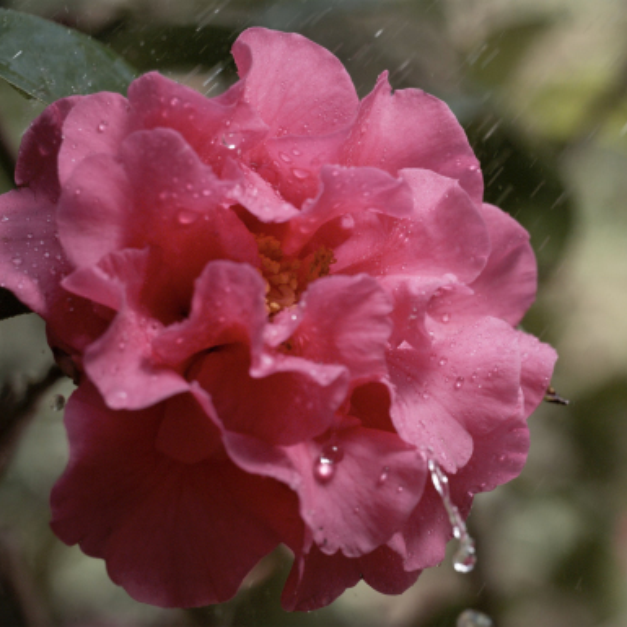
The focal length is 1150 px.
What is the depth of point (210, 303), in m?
0.177
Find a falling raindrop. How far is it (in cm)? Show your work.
Position in the image: (455, 520)
Endpoints: (432, 460), (471, 569)
Size in pixels = sqrt((471 - 432)^2 + (569 - 460)^2) = 116 px
Physical size: about 2.1 cm
Depth = focal length * physical size / size in pixels = 1150 * 2.1 / 116 = 20.8 cm
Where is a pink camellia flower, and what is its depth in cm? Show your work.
Position in the image: (267, 326)
Endpoints: (121, 96), (424, 565)
Size in pixels = sqrt((424 - 121)^2 + (565 - 96)^2) = 558 px
Physical size: about 9.1 cm
Depth = focal length * physical size / size in pixels = 1150 * 9.1 / 558 = 18.8 cm
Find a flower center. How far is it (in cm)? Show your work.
Position in the image: (289, 272)
Endpoints: (264, 280), (333, 254)
Size in pixels = sqrt((333 - 264)^2 + (280 - 254)^2) = 74 px
Physical size: about 1.3 cm
Depth = focal length * physical size / size in pixels = 1150 * 1.3 / 74 = 20.2 cm
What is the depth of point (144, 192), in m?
0.180
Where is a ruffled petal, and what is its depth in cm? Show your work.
Position in the image: (162, 507)
Endpoints: (70, 455), (256, 562)
Size in pixels = sqrt((256 - 70)^2 + (562 - 455)^2) = 215 px
Physical size: about 3.5 cm
Depth = focal length * physical size / size in pixels = 1150 * 3.5 / 215 = 18.7 cm
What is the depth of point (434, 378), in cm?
20.1
